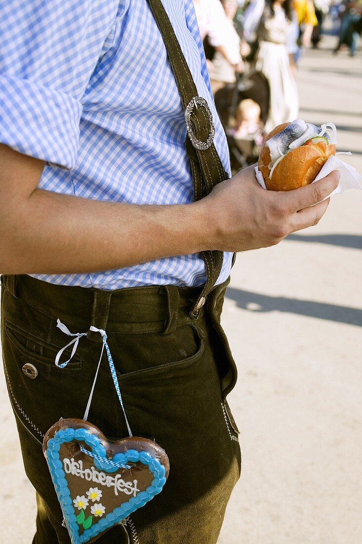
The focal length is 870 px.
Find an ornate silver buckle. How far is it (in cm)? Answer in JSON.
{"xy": [190, 127], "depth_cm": 111.2}
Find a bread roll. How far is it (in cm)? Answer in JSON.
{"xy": [294, 163], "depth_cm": 114.2}
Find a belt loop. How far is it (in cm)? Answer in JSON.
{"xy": [171, 308], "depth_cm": 117.6}
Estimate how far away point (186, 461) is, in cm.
122.3
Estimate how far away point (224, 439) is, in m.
1.287
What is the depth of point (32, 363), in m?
1.204
